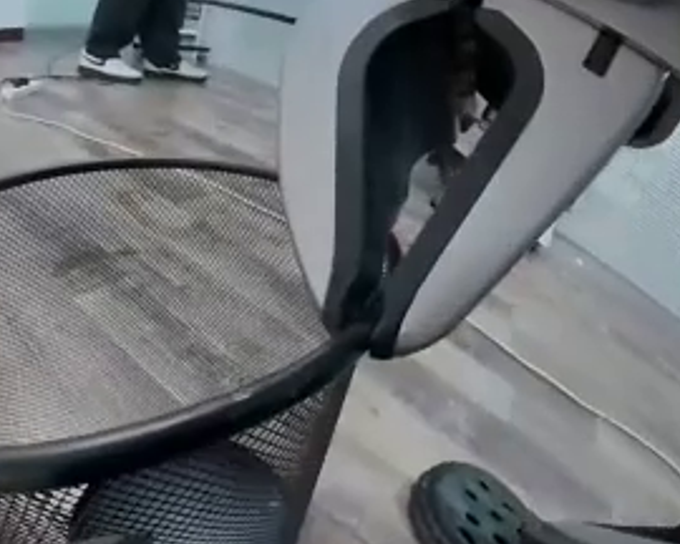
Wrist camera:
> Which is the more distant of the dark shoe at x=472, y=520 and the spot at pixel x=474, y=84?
the dark shoe at x=472, y=520
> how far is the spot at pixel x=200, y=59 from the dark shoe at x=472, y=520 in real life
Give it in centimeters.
290.9 centimeters
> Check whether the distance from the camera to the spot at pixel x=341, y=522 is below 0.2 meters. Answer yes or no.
no
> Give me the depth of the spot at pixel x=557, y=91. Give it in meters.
0.103 meters
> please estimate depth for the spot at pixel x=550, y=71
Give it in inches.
4.1 inches
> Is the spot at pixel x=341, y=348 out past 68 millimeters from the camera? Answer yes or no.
yes
